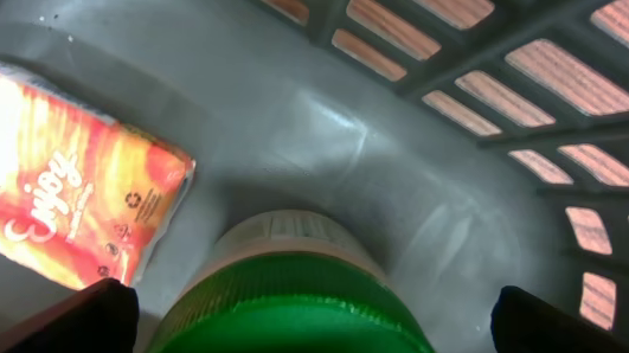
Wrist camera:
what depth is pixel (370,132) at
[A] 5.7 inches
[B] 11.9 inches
A
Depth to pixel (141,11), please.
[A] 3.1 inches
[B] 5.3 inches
B
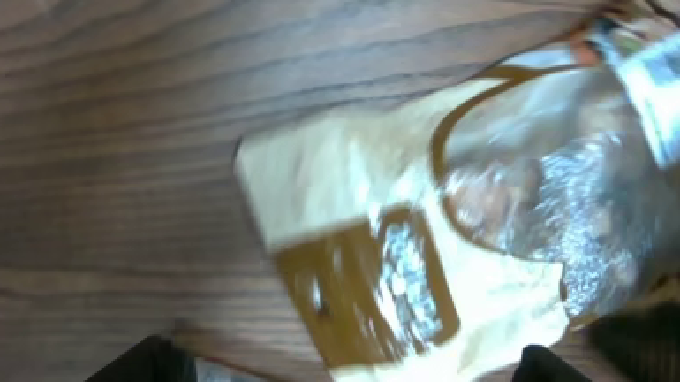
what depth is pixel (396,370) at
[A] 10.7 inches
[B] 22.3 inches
A
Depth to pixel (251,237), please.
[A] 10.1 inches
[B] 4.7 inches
A
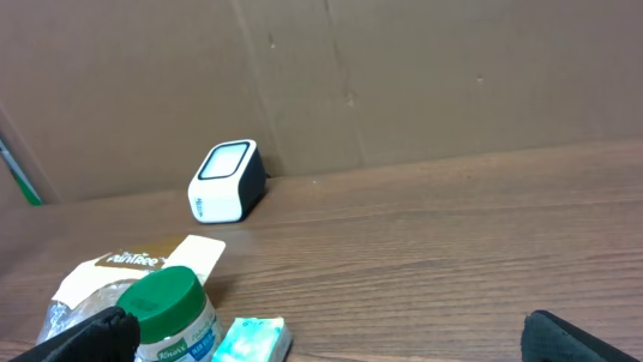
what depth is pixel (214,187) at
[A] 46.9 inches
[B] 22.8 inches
B
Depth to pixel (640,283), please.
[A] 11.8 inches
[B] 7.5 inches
A
